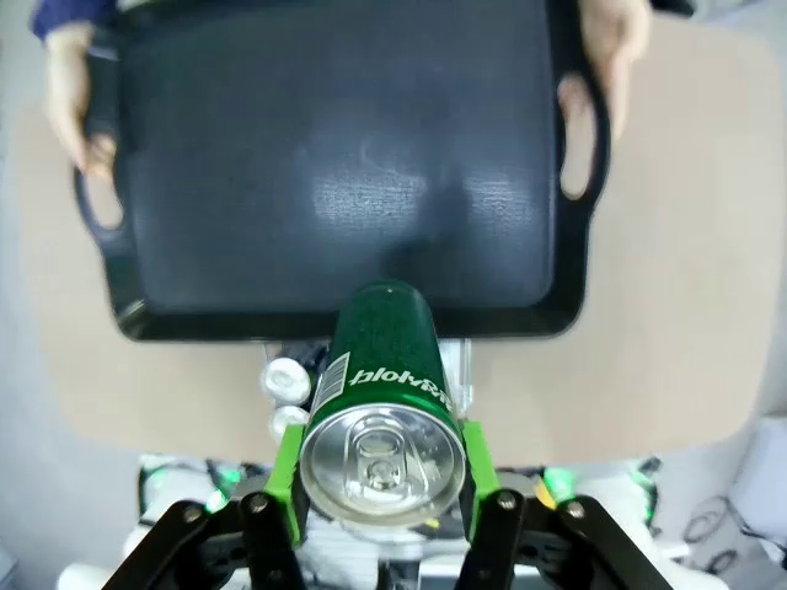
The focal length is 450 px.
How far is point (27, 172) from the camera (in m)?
0.514
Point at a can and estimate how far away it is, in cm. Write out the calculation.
Position in the image: (285, 381)
Endpoints: (268, 363), (305, 401)
Size in pixels = sqrt((305 - 268)**2 + (401 - 363)**2) = 53 px
Real size ~ 5.3 cm
Depth = focal length * real size / size in pixels = 450 * 5.3 / 53 = 45.0 cm
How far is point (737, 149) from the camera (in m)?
0.431
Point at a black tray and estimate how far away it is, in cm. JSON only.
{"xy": [317, 148], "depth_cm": 31.0}
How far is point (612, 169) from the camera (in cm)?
45.9
